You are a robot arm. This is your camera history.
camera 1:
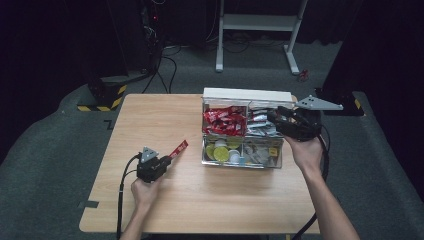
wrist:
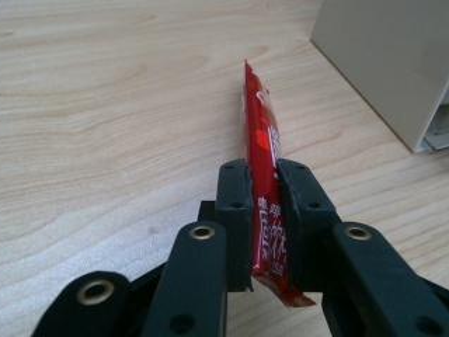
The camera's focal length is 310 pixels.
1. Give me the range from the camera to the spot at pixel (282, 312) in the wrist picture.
approx. 11.9 centimetres
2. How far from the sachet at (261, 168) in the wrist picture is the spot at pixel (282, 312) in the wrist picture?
approx. 6.1 centimetres
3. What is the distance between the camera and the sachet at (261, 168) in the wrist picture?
approx. 10.1 centimetres
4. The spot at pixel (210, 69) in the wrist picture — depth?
approx. 20.6 centimetres
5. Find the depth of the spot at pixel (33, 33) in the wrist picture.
approx. 20.9 centimetres
